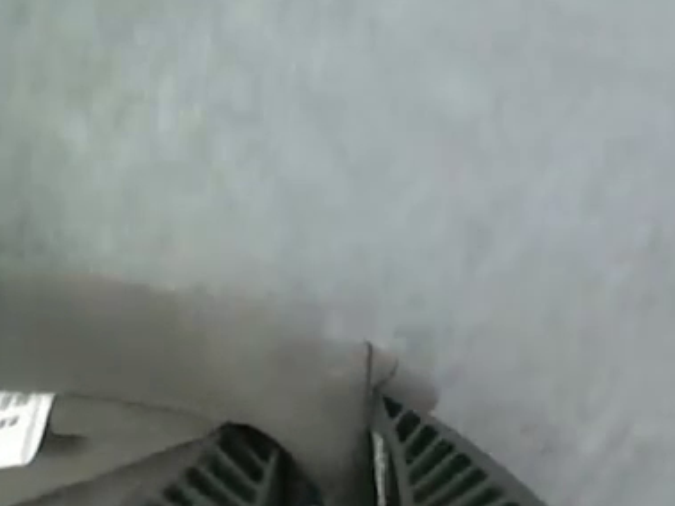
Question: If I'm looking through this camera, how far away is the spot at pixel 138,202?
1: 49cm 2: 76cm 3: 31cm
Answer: 3

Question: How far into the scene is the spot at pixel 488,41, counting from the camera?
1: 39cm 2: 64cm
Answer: 1

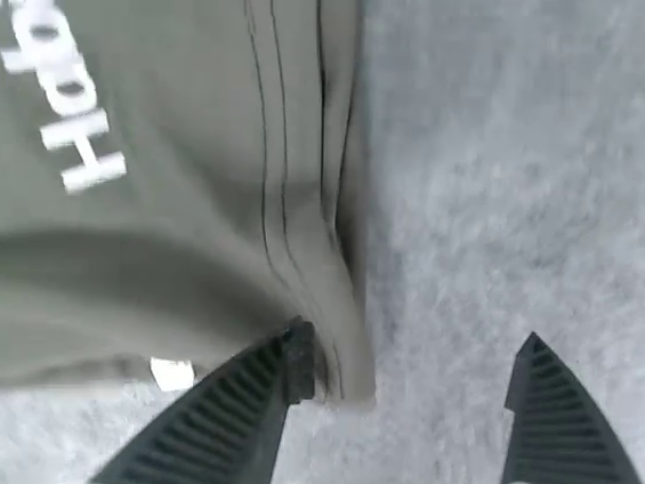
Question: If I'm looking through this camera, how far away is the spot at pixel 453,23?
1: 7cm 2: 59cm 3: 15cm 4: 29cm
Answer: 3

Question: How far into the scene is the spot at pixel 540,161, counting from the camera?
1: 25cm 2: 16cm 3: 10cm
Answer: 2

